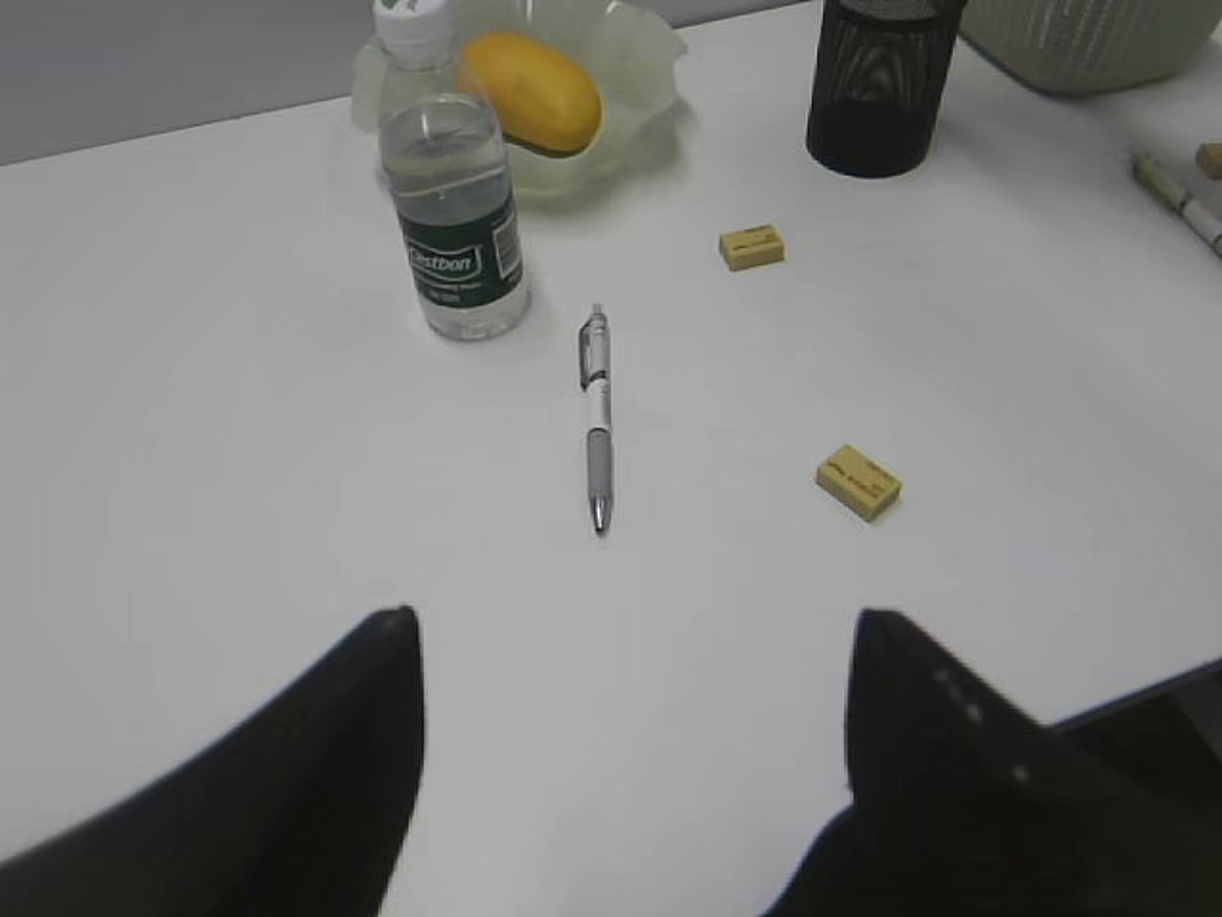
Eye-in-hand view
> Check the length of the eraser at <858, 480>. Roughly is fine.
3 cm
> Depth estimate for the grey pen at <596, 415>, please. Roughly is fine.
46 cm
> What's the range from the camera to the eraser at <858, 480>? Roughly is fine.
42 cm
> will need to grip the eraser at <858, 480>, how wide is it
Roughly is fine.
2 cm
